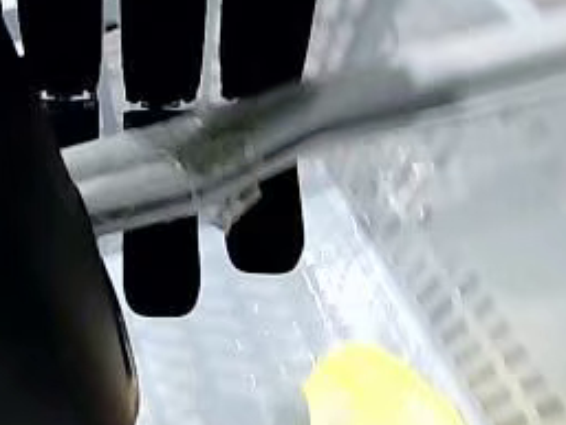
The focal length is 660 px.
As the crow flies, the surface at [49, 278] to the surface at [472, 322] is 357 mm.
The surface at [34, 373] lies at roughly 71 mm from the camera.
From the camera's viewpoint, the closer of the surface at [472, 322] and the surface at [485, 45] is the surface at [485, 45].
